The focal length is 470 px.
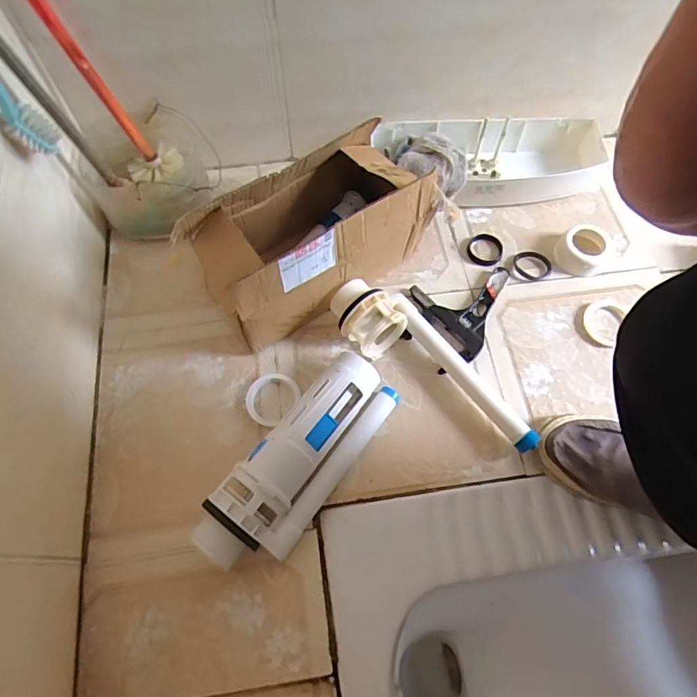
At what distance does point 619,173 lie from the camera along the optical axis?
1.015ft

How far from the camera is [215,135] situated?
2.408 feet

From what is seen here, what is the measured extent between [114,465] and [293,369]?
0.254 m

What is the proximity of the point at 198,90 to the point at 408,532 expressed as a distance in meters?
0.666

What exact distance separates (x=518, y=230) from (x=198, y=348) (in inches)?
20.86

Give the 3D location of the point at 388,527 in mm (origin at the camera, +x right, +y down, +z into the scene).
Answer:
(49, 218, 577)

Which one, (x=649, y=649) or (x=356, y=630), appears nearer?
(x=356, y=630)

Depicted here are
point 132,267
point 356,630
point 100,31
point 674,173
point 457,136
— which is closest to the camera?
point 674,173

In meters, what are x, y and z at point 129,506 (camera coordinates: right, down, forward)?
(-0.263, 0.190, 0.571)

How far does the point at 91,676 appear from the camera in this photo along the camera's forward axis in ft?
1.659

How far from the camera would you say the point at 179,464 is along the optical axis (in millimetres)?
599

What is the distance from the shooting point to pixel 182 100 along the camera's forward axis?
685 millimetres

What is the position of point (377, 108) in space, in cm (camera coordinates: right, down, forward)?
(4.7, -38.4, 76.0)

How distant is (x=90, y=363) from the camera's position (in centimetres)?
63.3

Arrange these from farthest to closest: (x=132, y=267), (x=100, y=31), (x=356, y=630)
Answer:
(x=132, y=267) → (x=100, y=31) → (x=356, y=630)

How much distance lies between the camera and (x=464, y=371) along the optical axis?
62.8 centimetres

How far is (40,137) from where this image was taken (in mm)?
516

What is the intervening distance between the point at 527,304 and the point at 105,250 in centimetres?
64.4

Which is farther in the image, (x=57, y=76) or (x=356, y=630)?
(x=57, y=76)

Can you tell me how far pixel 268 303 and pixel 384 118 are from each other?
0.415 m

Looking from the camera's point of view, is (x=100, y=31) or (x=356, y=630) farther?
(x=100, y=31)

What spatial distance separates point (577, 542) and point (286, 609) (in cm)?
36.0

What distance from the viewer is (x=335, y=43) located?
643 mm
